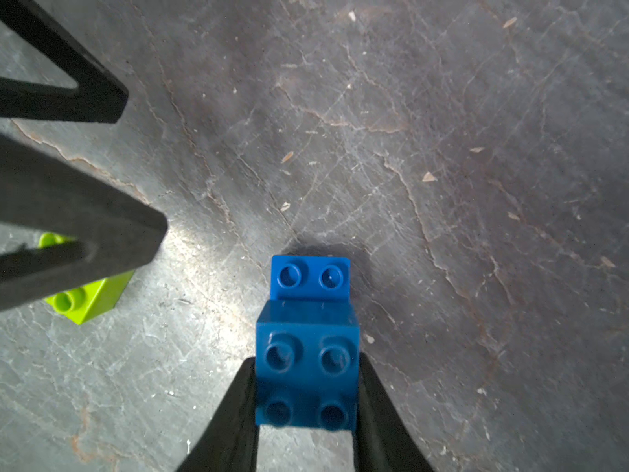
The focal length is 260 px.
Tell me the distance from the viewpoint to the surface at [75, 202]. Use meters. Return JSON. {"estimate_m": 0.047}
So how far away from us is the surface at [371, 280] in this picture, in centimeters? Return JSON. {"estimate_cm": 12.8}
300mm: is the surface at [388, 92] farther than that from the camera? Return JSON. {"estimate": false}
